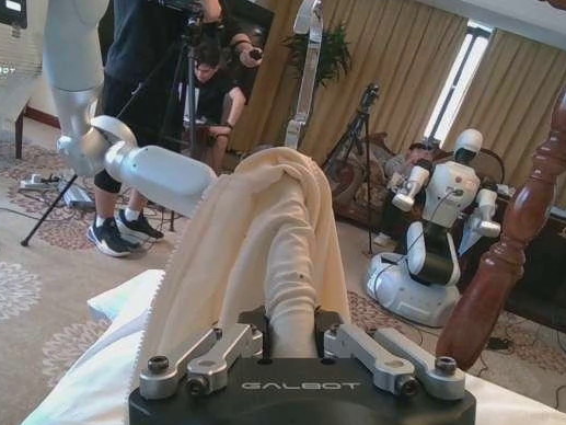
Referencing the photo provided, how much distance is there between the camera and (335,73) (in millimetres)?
4609

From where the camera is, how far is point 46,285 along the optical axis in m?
1.649

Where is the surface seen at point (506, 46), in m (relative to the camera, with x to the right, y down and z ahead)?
(2.322, -1.728, 4.570)

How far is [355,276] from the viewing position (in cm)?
295.4

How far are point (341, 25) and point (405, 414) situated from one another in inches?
197.39

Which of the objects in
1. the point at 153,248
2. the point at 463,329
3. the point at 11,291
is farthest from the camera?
the point at 153,248

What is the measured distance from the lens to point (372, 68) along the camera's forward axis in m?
4.778

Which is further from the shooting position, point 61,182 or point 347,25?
point 347,25

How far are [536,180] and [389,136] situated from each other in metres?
4.103

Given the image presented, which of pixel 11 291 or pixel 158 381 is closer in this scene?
pixel 158 381

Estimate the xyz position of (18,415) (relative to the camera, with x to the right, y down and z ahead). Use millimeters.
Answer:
(-701, 538, 1085)

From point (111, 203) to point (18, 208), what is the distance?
505 mm

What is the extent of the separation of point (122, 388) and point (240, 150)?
4.460m

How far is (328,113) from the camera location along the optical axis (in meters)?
4.889

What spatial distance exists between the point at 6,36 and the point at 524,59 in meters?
5.216

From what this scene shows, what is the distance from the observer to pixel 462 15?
14.649 feet

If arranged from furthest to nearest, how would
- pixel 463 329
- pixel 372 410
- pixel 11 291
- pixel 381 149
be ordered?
pixel 381 149 → pixel 11 291 → pixel 463 329 → pixel 372 410

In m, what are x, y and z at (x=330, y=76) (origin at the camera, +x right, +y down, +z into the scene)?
(0.491, -1.433, 4.563)

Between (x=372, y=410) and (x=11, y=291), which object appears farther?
(x=11, y=291)

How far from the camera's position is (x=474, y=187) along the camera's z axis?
8.508 ft

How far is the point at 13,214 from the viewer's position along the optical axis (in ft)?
6.826

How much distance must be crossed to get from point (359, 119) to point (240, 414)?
331.5 centimetres

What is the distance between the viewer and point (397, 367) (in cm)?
12.4
